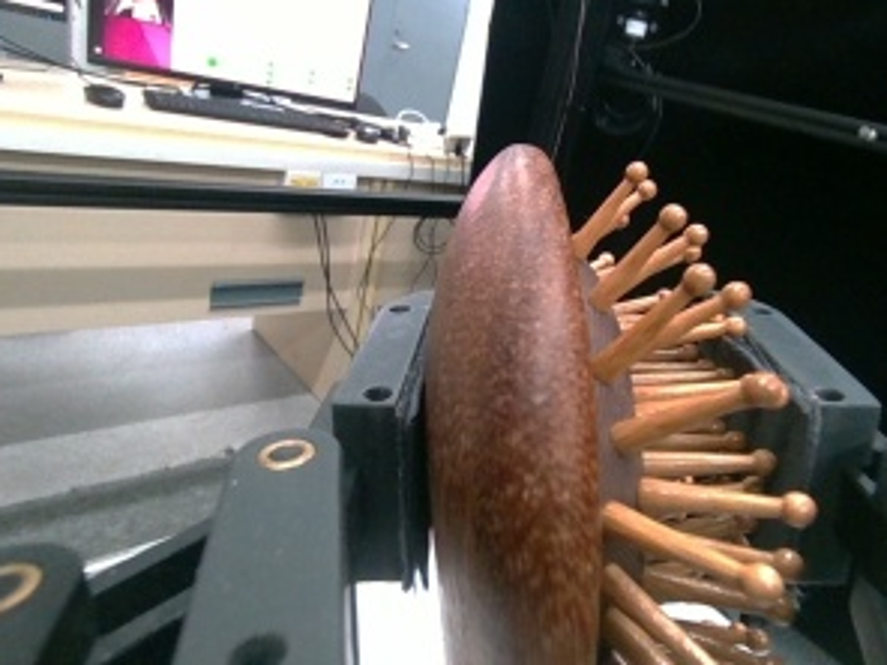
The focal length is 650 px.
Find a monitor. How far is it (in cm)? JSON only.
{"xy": [238, 19], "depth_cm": 148.9}
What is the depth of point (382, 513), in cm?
8.0
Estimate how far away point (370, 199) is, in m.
1.176
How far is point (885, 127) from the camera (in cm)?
99.9
